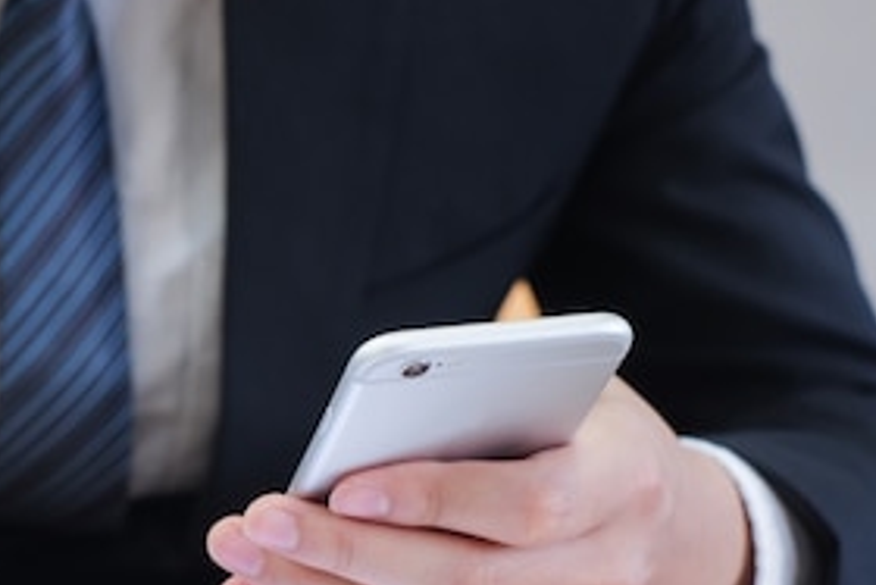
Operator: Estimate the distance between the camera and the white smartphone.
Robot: Estimated at 33.2 inches.
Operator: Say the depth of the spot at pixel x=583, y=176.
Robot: The camera is 50.0 inches from the spot at pixel x=583, y=176.
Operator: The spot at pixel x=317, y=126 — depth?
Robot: It's 46.4 inches away.
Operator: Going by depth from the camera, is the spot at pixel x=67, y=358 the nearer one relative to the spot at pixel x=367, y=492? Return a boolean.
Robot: False
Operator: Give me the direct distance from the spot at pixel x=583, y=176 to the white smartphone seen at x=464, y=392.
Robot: I'd say 17.6 inches.
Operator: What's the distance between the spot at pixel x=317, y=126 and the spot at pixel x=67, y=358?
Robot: approx 4.5 inches
